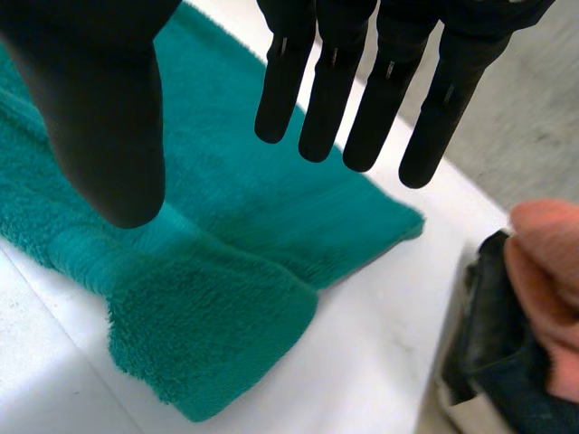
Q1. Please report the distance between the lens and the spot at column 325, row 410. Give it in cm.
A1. 18.7 cm

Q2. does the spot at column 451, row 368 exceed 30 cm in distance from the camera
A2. No

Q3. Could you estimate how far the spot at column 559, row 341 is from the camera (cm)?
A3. 18.4 cm

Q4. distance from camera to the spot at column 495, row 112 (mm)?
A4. 491 mm

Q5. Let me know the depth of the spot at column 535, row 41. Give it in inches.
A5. 17.3 in

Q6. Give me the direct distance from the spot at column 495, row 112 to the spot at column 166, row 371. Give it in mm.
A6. 525 mm

